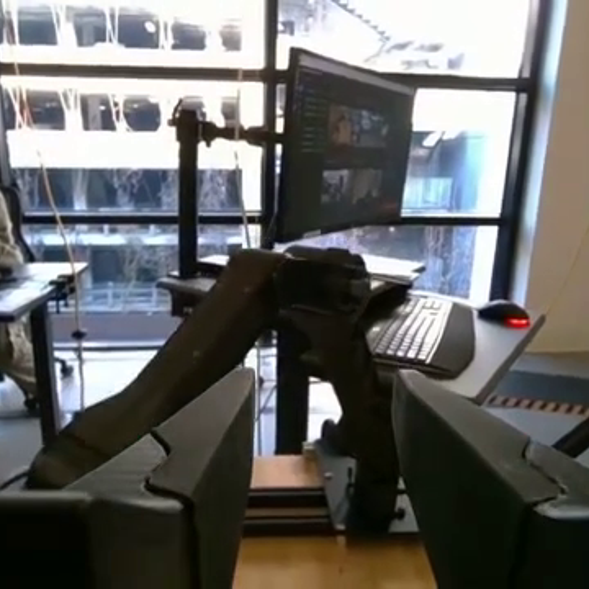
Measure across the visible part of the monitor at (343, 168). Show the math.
Actual size ≈ 35.8 cm
Edges: (337, 230), (353, 66)
Size in the image = √((353 − 337)² + (230 − 66)²) = 165 px
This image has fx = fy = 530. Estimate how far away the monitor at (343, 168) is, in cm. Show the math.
Depth = focal length × actual size ÷ size in the image = 530 × 35.8 ÷ 165 = 115.0 cm
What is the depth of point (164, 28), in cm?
305.7
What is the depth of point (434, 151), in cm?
333.9
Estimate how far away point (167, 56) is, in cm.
310.3
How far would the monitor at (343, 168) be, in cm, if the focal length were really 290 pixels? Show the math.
Depth = focal length × actual size ÷ size in the image = 290 × 35.8 ÷ 165 = 62.9 cm
